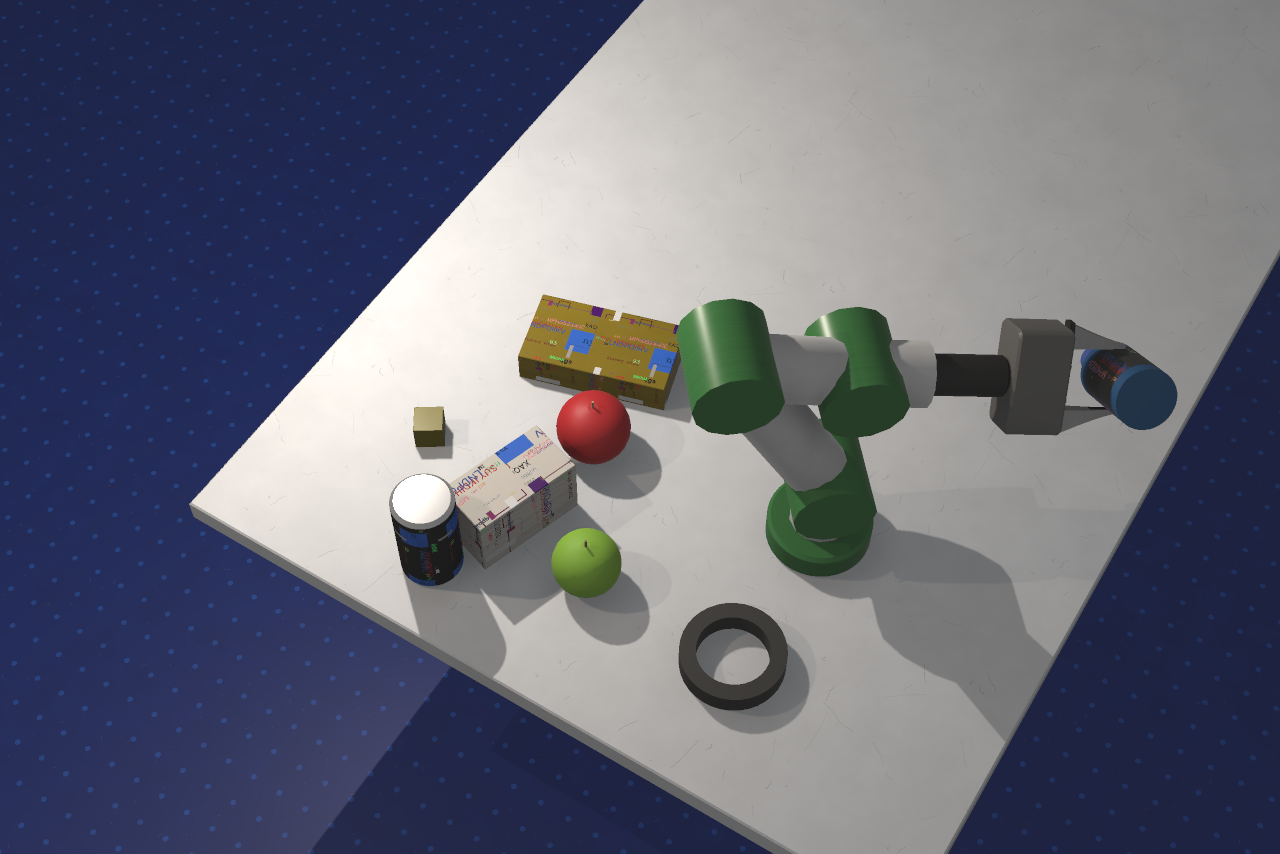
Question: Work out which of the bottle at (x=1128, y=386) and the box at (x=601, y=351) is closer to the camera.
(A) the bottle
(B) the box
Answer: A

Question: Identify whichever of the block at (x=429, y=426) and pixel (x=1148, y=683) lies farther from the camera.
(A) pixel (x=1148, y=683)
(B) the block at (x=429, y=426)
Answer: A

Question: Depth of pixel (x=682, y=662) from the viewer?
(A) 5.4 m
(B) 1.9 m
(C) 3.2 m
Answer: B

